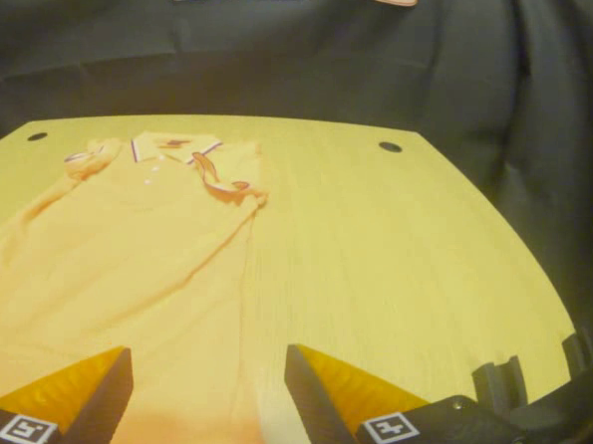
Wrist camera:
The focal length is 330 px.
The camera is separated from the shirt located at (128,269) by 29.5 cm.
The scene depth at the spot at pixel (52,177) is 41.2 cm.
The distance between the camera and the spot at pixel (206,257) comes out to 33.0 cm.
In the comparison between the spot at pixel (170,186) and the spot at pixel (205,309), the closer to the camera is the spot at pixel (205,309).
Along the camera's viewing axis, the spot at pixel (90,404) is 7.6 cm out.
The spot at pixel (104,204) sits 37.5 cm from the camera.
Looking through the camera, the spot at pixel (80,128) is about 59.9 cm away.
